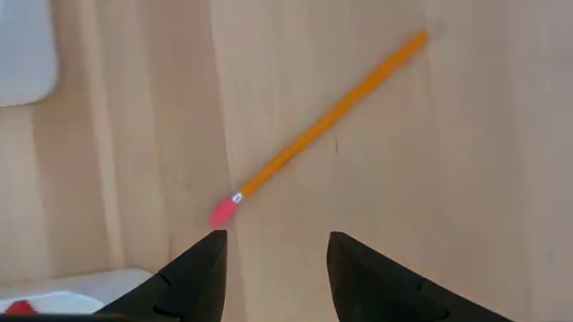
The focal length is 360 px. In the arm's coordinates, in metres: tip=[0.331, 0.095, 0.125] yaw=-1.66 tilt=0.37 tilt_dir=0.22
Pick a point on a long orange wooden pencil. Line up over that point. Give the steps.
Long orange wooden pencil: at (401, 57)
Spot straight below the gripper: (286, 215)
Error right in the image ≈ 0.076 m
Error up in the image ≈ 0.105 m
Image right, in the arm's axes = (cos(yaw), sin(yaw)) = (cos(-1.66), sin(-1.66)) = (-0.089, -0.996)
Image up, in the arm's axes = (-sin(yaw), cos(yaw)) = (0.996, -0.089)
Move = error right × image right + error up × image up = 0.076 × (-0.089, -0.996) + 0.105 × (0.996, -0.089) = (0.098, -0.085) m
Target = tip + move = (0.331, 0.095) + (0.098, -0.085) = (0.429, 0.010) m
Length of the move = √(0.098² + (-0.085)²) = 0.130 m
Lined up already (within 0.02 m)? 0.130 ≥ 0.02, so no
